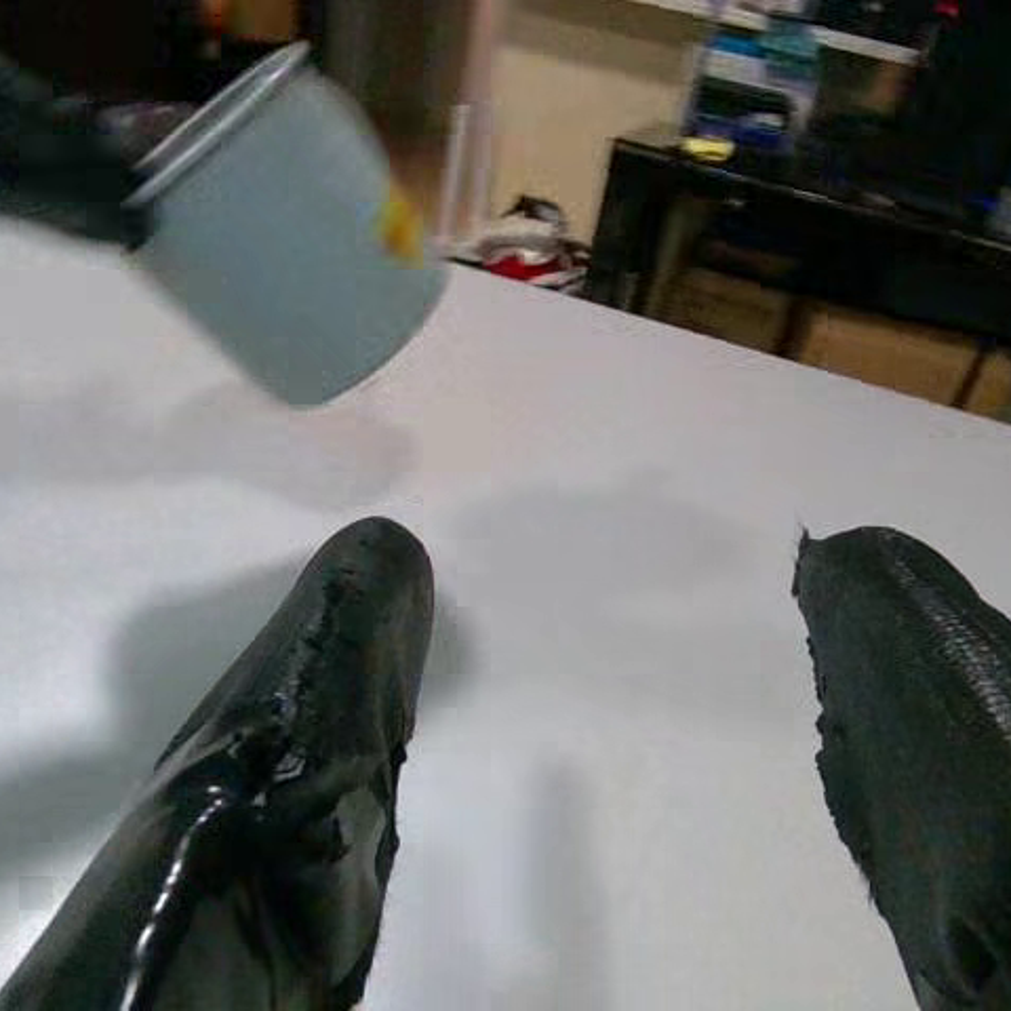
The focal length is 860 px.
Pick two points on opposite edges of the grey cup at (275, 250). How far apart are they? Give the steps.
Actual size: about 7.9 cm
Edge pixels: (195, 318), (386, 157)
Size in the image = sqrt((386 - 195)^2 + (318 - 157)^2) = 250 px
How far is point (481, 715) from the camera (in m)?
0.262
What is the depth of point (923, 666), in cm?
7.0
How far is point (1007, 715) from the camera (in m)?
0.065
